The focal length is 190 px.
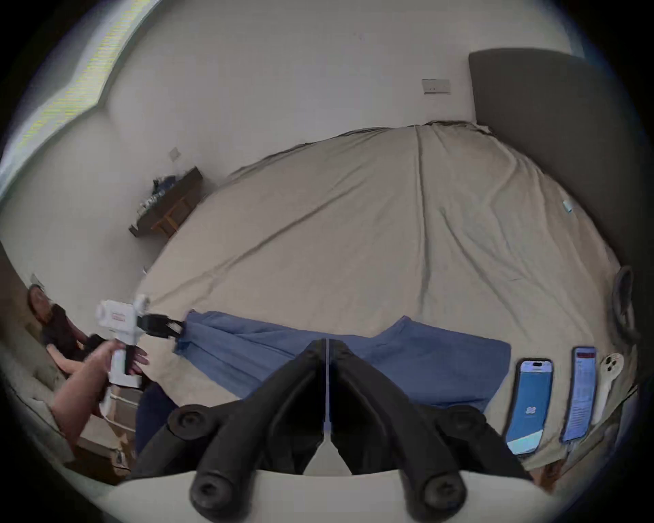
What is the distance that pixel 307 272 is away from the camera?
1.366 feet

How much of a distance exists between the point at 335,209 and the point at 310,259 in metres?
0.183

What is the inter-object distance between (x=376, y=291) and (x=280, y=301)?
0.195 meters

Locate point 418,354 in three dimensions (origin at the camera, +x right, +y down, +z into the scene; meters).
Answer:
(0.127, 0.129, 0.229)

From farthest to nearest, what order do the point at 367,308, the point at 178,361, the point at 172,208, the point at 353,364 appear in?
the point at 172,208
the point at 178,361
the point at 367,308
the point at 353,364

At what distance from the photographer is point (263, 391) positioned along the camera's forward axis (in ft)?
0.197

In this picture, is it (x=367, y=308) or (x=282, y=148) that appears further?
(x=282, y=148)

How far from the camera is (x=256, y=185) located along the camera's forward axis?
943mm

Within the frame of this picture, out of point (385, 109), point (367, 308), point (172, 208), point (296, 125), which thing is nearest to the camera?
point (367, 308)

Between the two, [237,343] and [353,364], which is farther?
[237,343]

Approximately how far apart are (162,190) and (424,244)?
1.988 m

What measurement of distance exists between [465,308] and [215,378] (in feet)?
1.555

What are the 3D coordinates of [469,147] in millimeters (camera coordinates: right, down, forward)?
(608, -487, 579)

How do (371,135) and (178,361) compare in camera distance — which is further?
(371,135)

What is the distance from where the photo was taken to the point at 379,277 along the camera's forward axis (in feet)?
1.141

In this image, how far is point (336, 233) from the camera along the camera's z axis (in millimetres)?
467

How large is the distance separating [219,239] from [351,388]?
0.751 meters

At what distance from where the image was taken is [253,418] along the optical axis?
1.80 inches

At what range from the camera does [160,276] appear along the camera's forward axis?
703mm

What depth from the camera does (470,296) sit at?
261 mm

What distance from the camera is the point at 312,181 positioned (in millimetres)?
717

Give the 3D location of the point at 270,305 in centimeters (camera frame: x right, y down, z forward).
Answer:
(-11.7, 9.2, 38.8)

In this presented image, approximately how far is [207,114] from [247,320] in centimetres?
159.7
